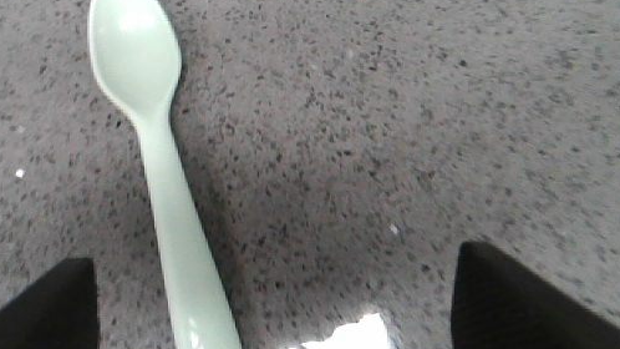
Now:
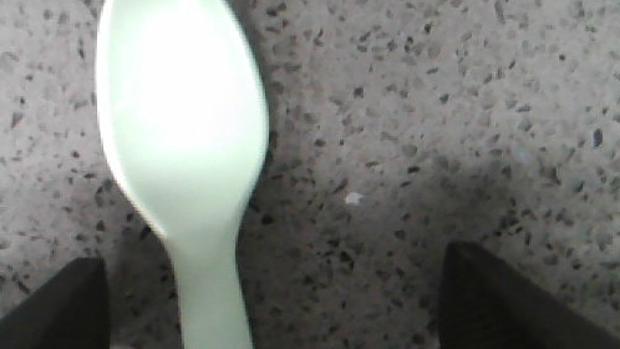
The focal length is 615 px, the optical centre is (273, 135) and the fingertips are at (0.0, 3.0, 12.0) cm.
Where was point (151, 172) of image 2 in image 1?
[116, 75]
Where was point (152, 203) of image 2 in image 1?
[119, 95]
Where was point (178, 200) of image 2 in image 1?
[133, 90]
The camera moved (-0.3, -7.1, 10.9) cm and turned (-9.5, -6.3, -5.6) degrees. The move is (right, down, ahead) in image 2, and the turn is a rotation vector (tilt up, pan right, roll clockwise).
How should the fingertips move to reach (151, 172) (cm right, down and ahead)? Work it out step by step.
Match in image 1: (116, 75)
Lens distortion: small
With the camera's turn undone = (116, 75) rotated by (9.5, 6.3, 5.6) degrees = (194, -40)
Shift in y = -40 - 172 = -212 px
Pixels from centre = -40 - 135 = -175 px
Depth = (focal length * move down - pixels from centre * move ahead) / shift = (615 * (-7.1) - (-175) * 10.9) / (-212) = (-4366.5 - (-1907.5)) / (-212) = -2459 / (-212) = 11.6 cm
Right of the camera = (x - centre x) * depth / focal length = (151 - 273) * 11.6 / 615 = -2.3 cm
Down from the camera = (y - centre y) * depth / focal length = (172 - 135) * 11.6 / 615 = 0.7 cm
From the fingertips = (right, down, depth) - fingertips = (-2.3, 0.7, 11.6) - (0.0, 3.0, 12.0) = (-2.3, -2.3, -0.4) cm
Between the fingers? no
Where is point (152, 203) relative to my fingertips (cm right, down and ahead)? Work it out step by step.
Match in image 1: (119, 95)
Lens distortion: small
With the camera's turn undone = (119, 95) rotated by (9.5, 6.3, 5.6) degrees = (196, -19)
Shift in y = -19 - 203 = -222 px
Pixels from centre = -19 - 135 = -154 px
Depth = (focal length * move down - pixels from centre * move ahead) / shift = (615 * (-7.1) - (-154) * 10.9) / (-222) = (-4366.5 - (-1678.6)) / (-222) = -2687.9 / (-222) = 12.1 cm
Right of the camera = (x - centre x) * depth / focal length = (152 - 273) * 12.1 / 615 = -2.4 cm
Down from the camera = (y - centre y) * depth / focal length = (203 - 135) * 12.1 / 615 = 1.3 cm
From the fingertips = (right, down, depth) - fingertips = (-2.4, 1.3, 12.1) - (0.0, 3.0, 12.0) = (-2.4, -1.7, 0.1) cm
Between the fingers? maybe
